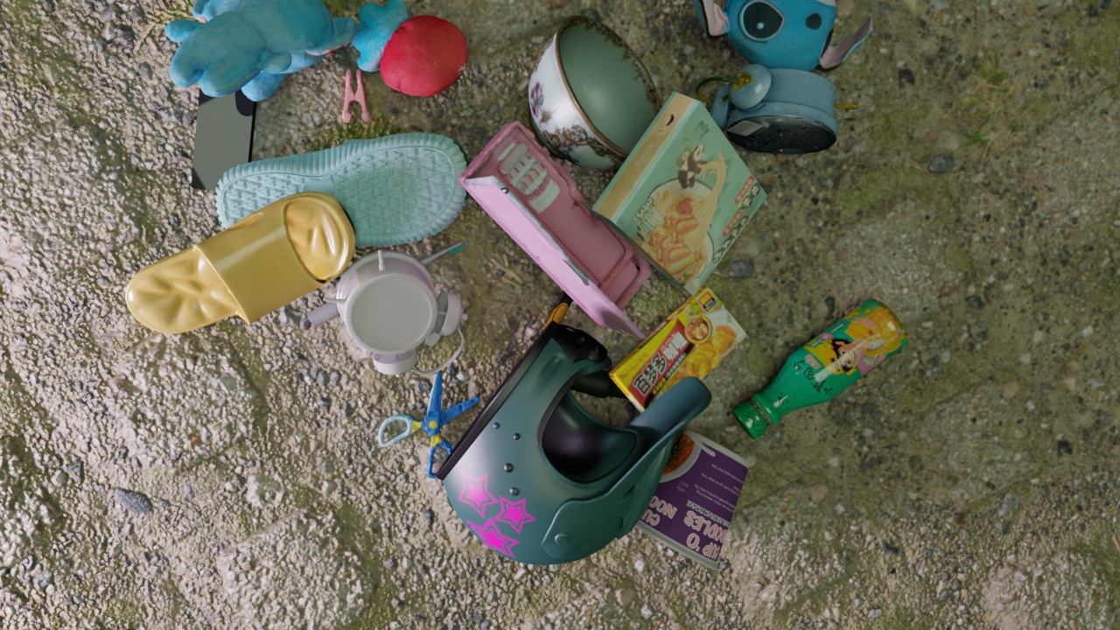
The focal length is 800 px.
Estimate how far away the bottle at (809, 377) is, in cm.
92.2
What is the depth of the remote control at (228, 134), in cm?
85.8
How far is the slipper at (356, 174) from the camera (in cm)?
85.3
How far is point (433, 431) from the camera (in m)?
0.910
